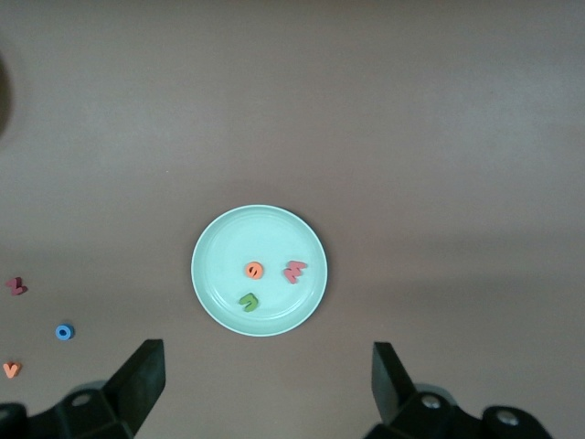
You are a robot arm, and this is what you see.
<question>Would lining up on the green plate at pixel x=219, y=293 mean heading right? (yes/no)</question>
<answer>no</answer>
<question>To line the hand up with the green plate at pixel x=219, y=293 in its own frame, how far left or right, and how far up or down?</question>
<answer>left by 100 millimetres, down by 93 millimetres</answer>
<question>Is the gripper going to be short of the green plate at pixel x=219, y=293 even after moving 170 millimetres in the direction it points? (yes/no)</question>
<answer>yes</answer>
